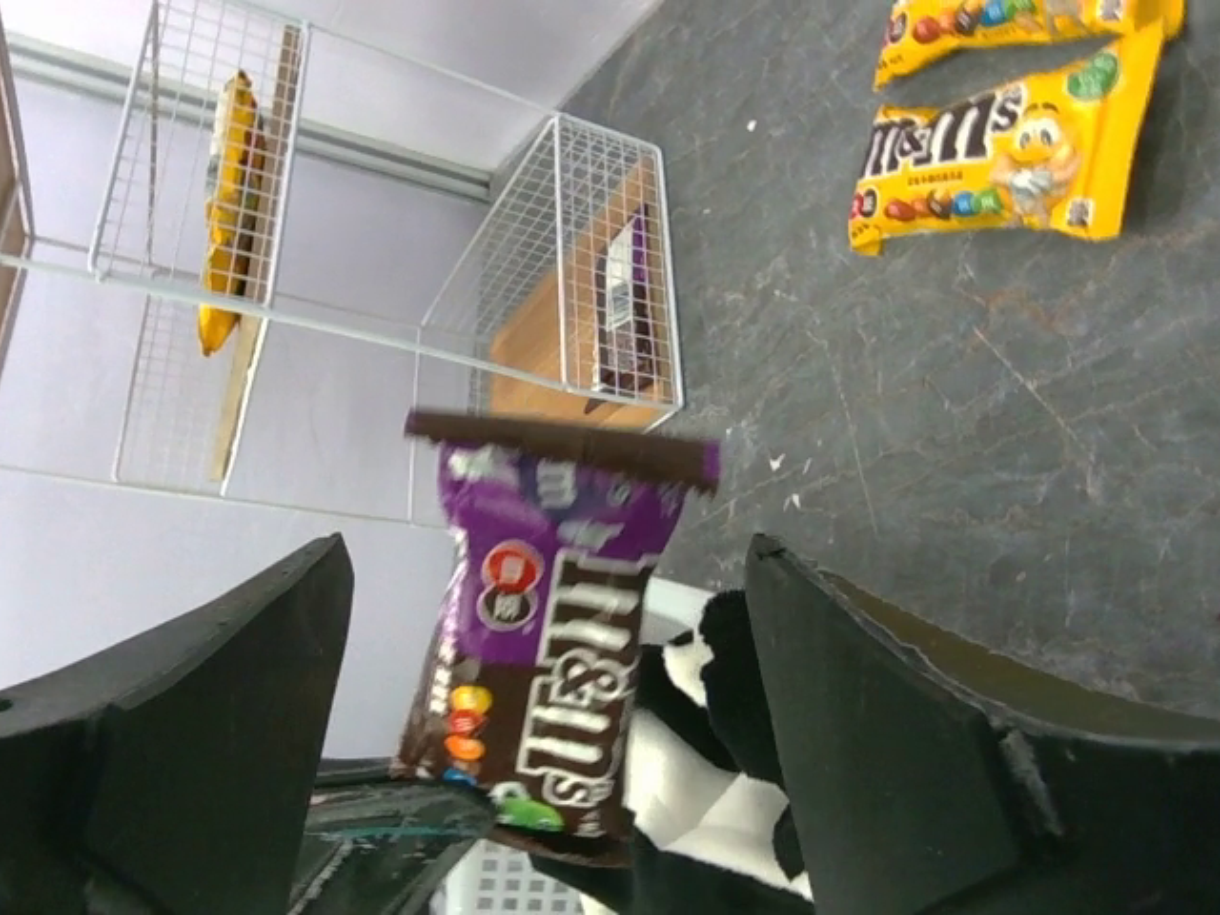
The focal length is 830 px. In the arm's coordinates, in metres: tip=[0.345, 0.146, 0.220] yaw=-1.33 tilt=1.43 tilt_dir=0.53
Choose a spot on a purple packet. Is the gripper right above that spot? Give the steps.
Purple packet: at (561, 494)
Where the gripper would land: (1206, 632)
Offset right in the image ~ -0.016 m
Offset up in the image ~ 0.017 m
Image right, in the arm's axes = (cos(yaw), sin(yaw)) = (cos(-1.33), sin(-1.33)) = (0.238, -0.971)
Image up, in the arm's axes = (-sin(yaw), cos(yaw)) = (0.971, 0.238)
Move = offset right * image right + offset up * image up = -0.016 * (0.238, -0.971) + 0.017 * (0.971, 0.238) = (0.013, 0.020) m
Goal = tip + move = (0.345, 0.146) + (0.013, 0.020) = (0.358, 0.166) m
Distance to move = sqrt(0.013**2 + 0.020**2) = 0.024 m
Lined up (within 0.02 m)? 0.024 >= 0.02, so no
